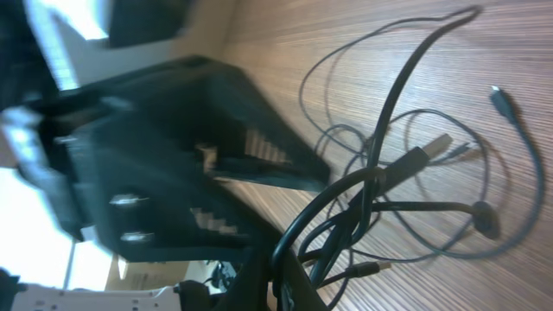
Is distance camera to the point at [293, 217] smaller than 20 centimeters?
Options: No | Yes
No
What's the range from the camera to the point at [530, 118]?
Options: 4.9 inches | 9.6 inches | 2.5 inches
9.6 inches
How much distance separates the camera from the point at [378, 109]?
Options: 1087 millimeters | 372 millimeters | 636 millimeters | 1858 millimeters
372 millimeters
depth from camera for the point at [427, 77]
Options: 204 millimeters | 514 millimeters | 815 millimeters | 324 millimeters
324 millimeters
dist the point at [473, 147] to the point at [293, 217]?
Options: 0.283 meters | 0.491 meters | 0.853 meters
0.283 meters
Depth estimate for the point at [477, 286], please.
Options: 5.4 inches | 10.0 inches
10.0 inches
